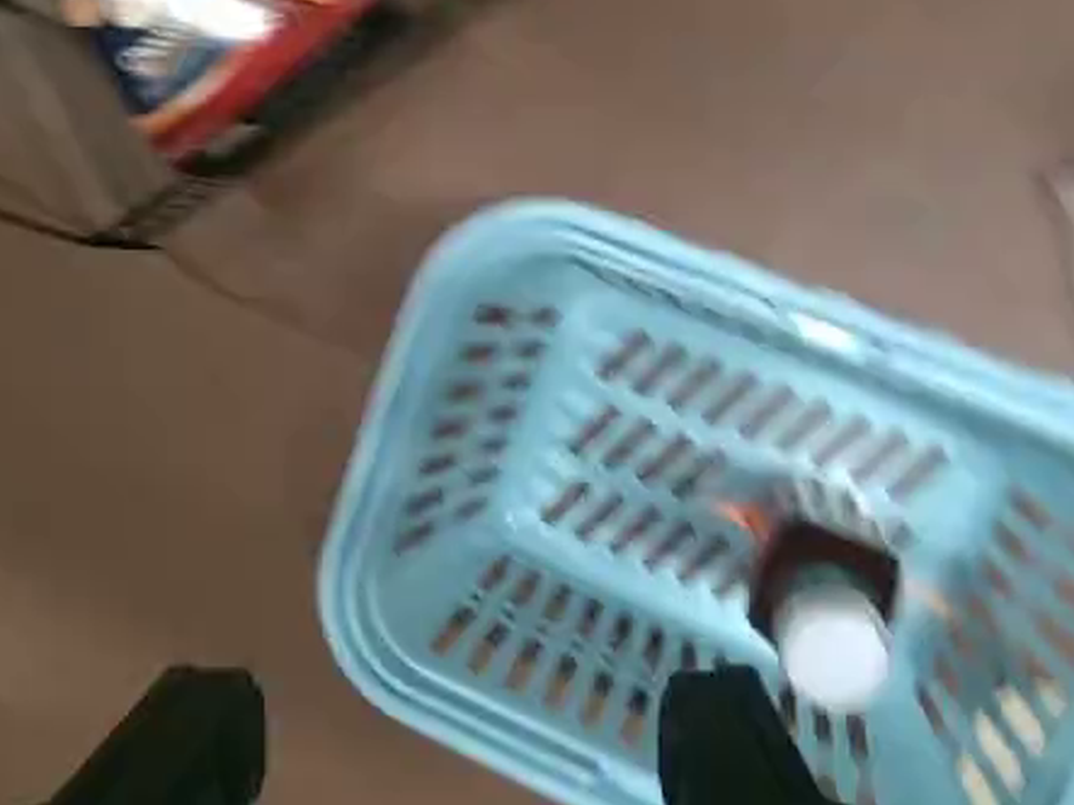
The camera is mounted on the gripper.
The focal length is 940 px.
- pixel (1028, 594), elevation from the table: 0.107 m
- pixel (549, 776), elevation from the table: 0.183 m
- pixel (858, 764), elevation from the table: 0.098 m
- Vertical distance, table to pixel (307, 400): 0.000 m
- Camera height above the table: 0.545 m
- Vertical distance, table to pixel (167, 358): 0.000 m
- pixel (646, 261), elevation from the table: 0.174 m
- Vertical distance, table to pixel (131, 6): 0.060 m
